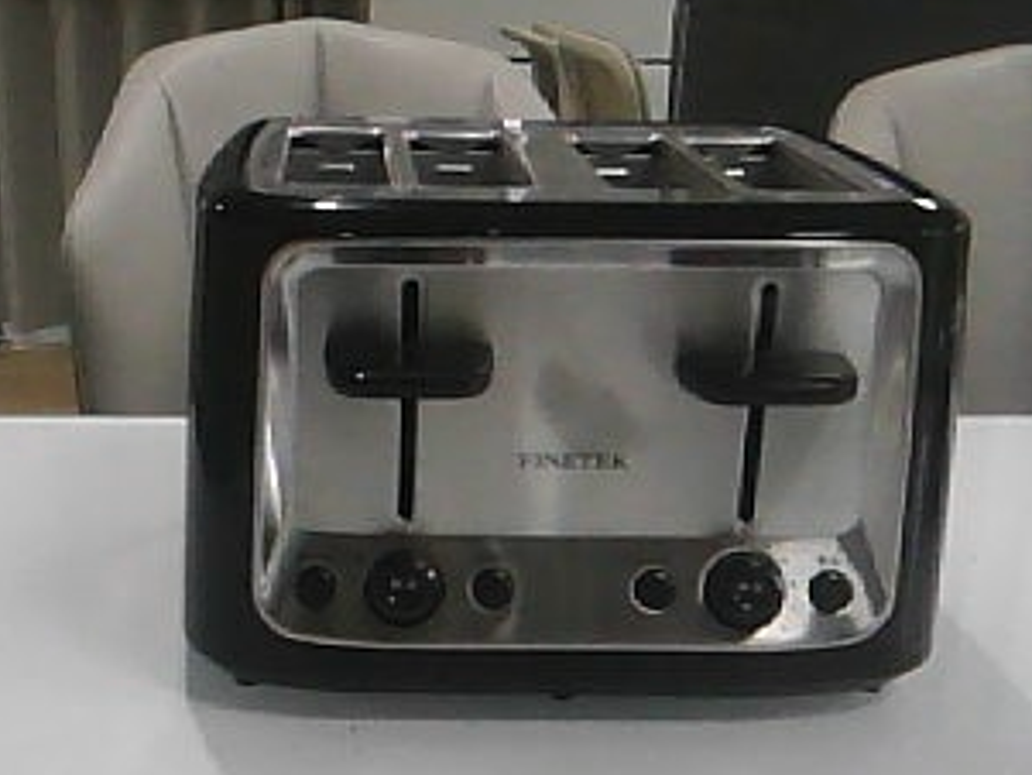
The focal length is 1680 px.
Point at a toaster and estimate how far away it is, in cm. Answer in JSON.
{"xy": [574, 399], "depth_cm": 54.7}
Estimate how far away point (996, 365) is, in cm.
134.2
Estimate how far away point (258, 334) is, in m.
0.541
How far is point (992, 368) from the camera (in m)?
1.344
